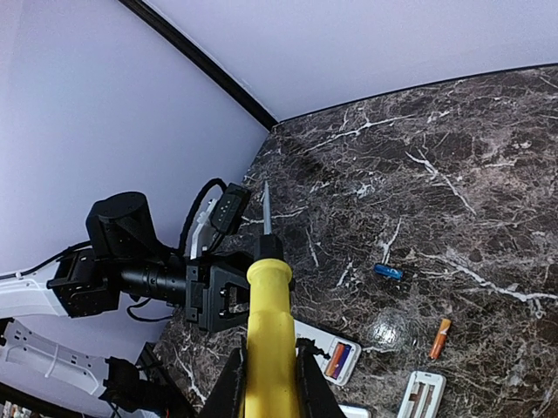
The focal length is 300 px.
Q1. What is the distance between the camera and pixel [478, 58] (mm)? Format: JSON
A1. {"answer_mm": 396}

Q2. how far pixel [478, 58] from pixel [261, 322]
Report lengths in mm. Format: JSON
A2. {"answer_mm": 569}

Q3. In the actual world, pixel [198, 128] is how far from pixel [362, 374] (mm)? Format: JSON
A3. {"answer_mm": 687}

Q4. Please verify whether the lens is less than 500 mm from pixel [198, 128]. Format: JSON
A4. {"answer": false}

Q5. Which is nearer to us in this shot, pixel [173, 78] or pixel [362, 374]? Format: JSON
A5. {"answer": "pixel [362, 374]"}

